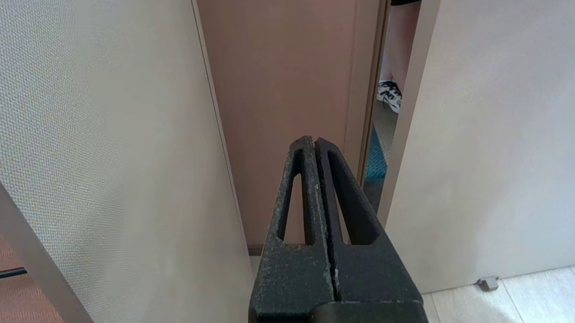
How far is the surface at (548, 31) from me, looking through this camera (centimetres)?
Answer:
roughly 45.7 centimetres
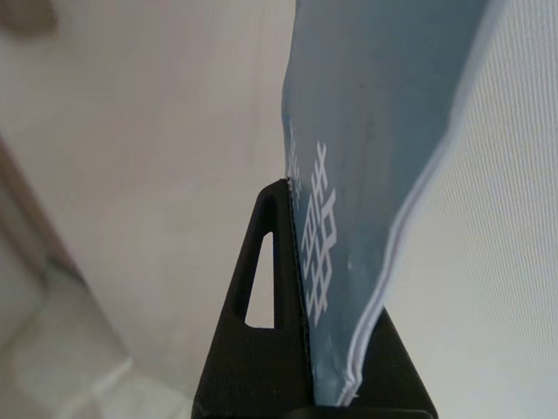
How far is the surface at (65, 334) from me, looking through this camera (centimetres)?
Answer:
roughly 95.8 centimetres
